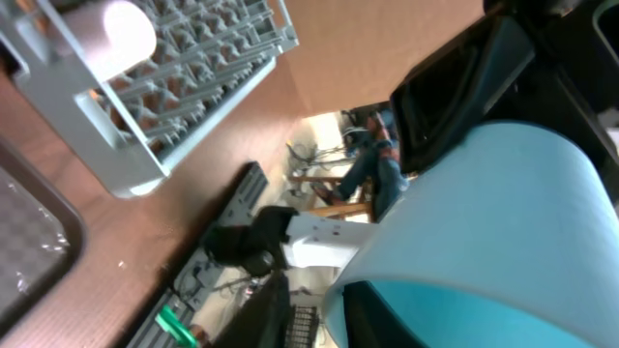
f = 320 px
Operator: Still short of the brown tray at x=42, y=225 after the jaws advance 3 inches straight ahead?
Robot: Yes
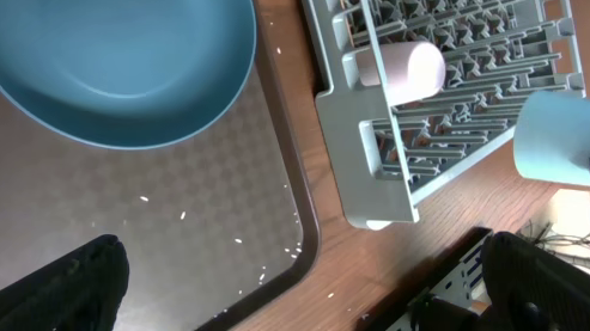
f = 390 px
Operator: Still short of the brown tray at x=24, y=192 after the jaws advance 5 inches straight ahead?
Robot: Yes
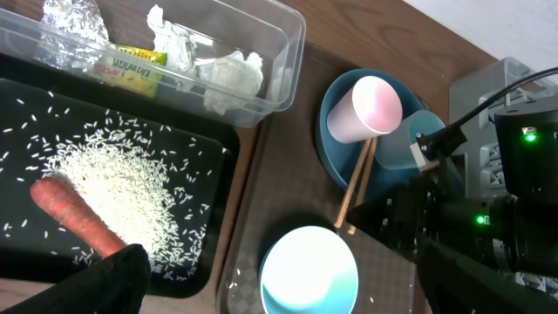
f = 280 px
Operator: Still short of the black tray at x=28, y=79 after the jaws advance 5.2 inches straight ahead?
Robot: Yes
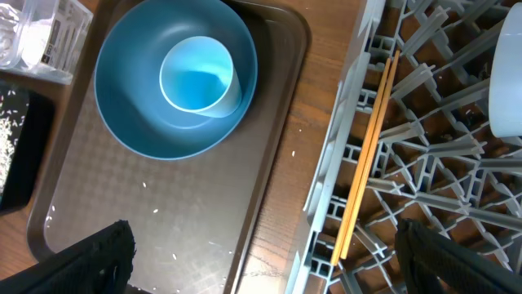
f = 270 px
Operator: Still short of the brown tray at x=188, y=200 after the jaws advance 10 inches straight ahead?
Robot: No
